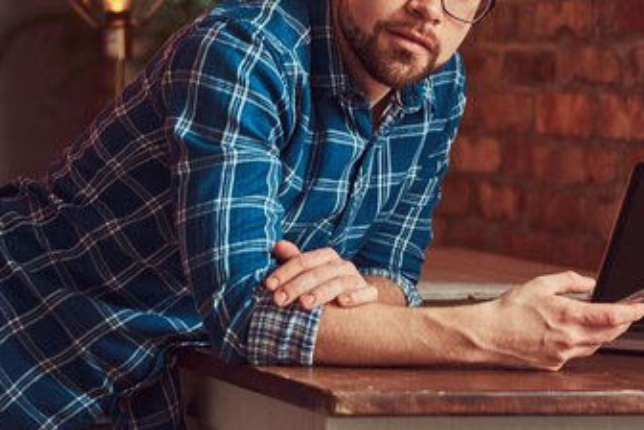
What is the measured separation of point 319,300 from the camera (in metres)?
1.99

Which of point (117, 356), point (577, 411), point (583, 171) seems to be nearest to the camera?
point (577, 411)

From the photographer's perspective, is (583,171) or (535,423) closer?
(535,423)

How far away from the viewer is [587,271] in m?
3.34

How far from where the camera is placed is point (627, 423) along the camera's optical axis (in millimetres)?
1935

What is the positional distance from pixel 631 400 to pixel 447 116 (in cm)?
69

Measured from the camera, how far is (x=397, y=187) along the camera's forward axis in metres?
2.43

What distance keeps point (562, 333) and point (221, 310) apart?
36 cm

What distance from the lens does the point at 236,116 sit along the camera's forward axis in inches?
80.3

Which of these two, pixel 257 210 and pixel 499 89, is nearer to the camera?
pixel 257 210

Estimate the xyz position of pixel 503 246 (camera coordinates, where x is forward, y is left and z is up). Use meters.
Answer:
(3.66, -0.36, -0.06)

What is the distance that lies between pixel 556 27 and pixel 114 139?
4.77ft

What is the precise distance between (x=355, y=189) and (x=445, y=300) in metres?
0.63

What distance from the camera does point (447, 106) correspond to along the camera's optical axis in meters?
2.47

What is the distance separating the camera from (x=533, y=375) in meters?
1.98

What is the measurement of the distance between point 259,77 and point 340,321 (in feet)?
0.99

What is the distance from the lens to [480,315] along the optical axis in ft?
6.51

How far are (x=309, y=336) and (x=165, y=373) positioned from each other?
0.32 metres

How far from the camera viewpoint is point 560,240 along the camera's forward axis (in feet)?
11.3

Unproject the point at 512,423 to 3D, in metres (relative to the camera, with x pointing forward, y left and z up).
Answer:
(1.90, -0.19, -0.21)

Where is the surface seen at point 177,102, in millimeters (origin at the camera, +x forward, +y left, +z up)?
(2084, 162, 126)

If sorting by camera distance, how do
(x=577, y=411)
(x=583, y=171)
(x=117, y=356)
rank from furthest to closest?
(x=583, y=171) → (x=117, y=356) → (x=577, y=411)
